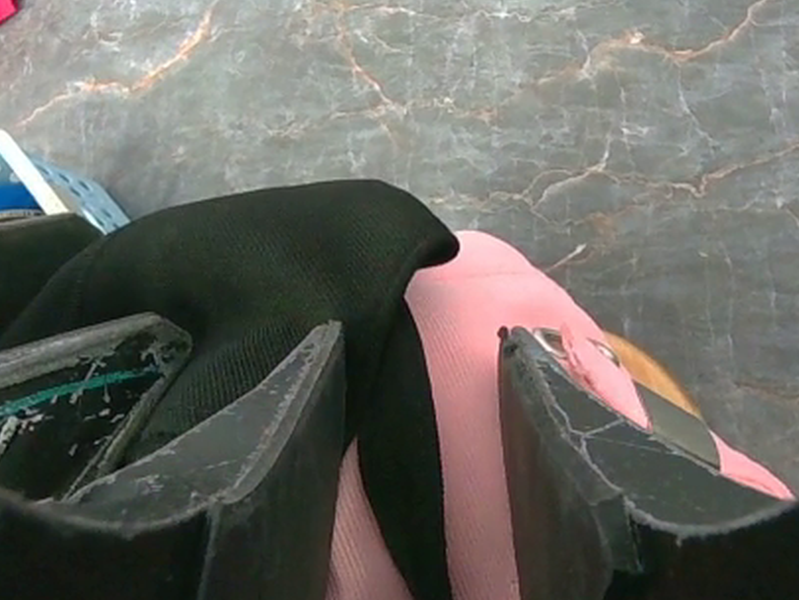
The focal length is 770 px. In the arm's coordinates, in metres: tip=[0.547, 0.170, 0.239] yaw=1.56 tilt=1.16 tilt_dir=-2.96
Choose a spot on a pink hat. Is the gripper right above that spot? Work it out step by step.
Pink hat: at (486, 289)
Going straight down, the gripper lands at: (422, 353)
Error right in the image ≈ 0.009 m
Error up in the image ≈ 0.014 m
Image right, in the arm's axes = (cos(yaw), sin(yaw)) = (cos(1.56), sin(1.56)) = (0.011, 1.000)
Image up, in the arm's axes = (-sin(yaw), cos(yaw)) = (-1.000, 0.011)
Move = error right × image right + error up × image up = 0.009 × (0.011, 1.000) + 0.014 × (-1.000, 0.011) = (-0.014, 0.009) m
Goal = tip + move = (0.547, 0.170) + (-0.014, 0.009) = (0.533, 0.179) m
Length of the move = √((-0.014)² + 0.009²) = 0.017 m
Lined up (within 0.02 m)? 0.017 < 0.02, so yes
